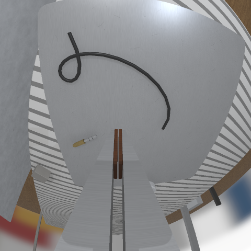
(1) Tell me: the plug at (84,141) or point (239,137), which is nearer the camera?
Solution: plug at (84,141)
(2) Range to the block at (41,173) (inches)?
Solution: 10.9
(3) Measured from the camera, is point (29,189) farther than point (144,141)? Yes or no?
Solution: yes
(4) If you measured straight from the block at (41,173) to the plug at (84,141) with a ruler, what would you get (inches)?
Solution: 7.1
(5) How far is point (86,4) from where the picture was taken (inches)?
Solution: 4.7
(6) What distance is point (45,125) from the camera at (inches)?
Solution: 8.9
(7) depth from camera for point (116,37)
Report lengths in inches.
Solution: 6.1
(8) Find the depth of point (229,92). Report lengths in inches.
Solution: 8.7
